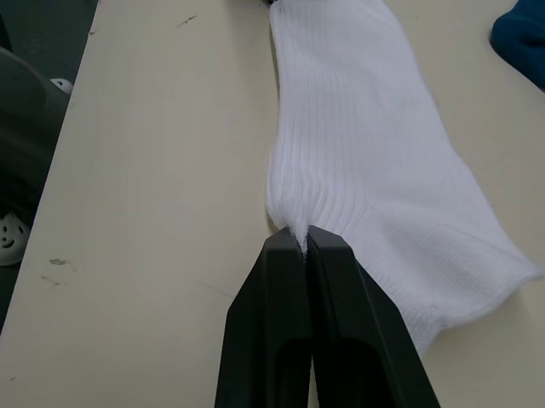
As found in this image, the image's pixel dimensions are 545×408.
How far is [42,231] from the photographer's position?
0.103m

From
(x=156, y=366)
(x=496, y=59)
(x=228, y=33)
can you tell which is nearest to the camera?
(x=156, y=366)

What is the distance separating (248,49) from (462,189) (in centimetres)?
11.5

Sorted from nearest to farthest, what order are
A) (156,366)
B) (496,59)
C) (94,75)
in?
(156,366) → (94,75) → (496,59)

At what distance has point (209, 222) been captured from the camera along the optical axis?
0.363 ft

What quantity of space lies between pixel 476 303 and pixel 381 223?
35 mm

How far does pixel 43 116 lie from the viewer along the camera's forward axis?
11.37 inches

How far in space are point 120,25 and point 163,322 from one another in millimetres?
142

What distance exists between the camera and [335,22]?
0.172 m

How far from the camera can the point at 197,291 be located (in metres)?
0.100

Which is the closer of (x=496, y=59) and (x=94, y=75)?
(x=94, y=75)

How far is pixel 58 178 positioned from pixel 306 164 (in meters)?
0.086

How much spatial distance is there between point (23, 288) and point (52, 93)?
0.276 meters

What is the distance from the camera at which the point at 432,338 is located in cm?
9.1

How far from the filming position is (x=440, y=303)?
0.094 meters

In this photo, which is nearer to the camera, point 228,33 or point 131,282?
point 131,282

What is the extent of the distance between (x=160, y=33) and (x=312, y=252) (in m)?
0.139

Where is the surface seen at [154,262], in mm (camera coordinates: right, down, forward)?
(-36, 18, 103)

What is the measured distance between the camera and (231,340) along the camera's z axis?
0.061 m

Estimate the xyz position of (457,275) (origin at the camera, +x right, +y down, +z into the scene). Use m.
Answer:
(0.056, 0.022, 0.100)

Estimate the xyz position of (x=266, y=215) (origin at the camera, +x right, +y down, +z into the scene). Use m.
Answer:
(-0.002, 0.004, 0.112)

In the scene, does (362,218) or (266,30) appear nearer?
(362,218)

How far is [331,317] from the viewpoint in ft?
0.201
